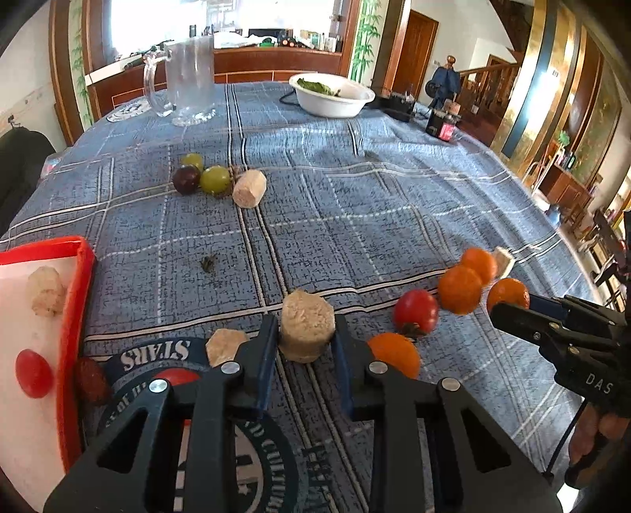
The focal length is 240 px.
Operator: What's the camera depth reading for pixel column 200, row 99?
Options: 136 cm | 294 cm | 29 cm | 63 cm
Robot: 29 cm
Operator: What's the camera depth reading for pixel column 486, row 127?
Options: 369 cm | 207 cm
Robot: 207 cm
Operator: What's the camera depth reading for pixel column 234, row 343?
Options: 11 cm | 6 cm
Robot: 11 cm
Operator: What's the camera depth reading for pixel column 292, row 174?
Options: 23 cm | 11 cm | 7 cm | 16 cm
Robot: 23 cm
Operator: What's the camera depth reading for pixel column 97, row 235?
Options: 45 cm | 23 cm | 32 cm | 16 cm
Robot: 16 cm
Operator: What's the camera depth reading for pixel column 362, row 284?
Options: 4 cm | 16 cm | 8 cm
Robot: 16 cm
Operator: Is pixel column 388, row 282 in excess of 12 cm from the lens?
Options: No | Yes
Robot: Yes
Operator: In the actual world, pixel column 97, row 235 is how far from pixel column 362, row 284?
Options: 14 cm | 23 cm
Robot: 23 cm
